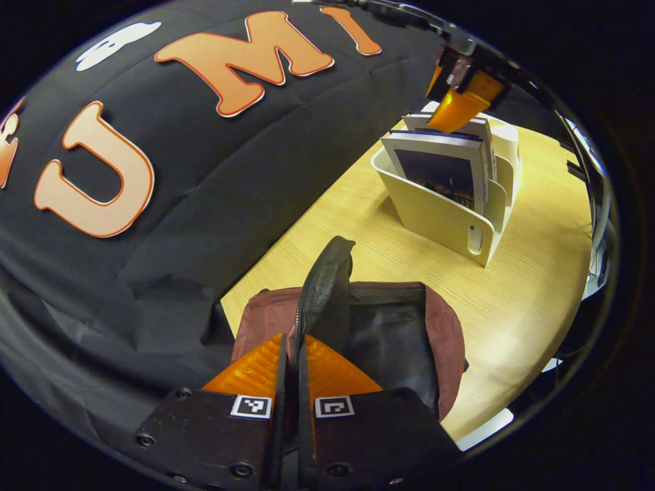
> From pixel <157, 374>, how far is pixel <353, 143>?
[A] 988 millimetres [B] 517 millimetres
A
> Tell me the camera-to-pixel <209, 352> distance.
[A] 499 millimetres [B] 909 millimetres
A
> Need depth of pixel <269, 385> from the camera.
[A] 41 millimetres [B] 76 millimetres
B
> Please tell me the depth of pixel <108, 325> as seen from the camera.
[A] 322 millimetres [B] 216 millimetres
A
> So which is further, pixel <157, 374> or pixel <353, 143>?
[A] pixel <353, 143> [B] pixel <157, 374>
A
